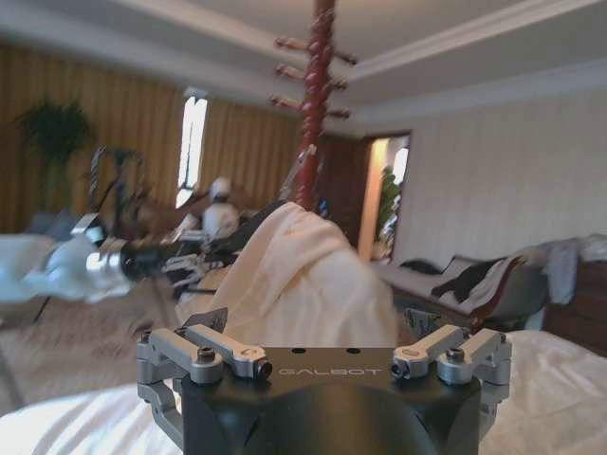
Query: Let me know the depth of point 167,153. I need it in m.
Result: 5.01
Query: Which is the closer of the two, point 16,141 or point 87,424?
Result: point 87,424
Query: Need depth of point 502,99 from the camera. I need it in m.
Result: 3.84
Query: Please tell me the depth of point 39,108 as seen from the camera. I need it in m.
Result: 3.88
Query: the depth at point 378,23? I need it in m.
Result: 3.19
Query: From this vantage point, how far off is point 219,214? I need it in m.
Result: 2.95
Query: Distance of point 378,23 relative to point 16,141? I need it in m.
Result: 4.00
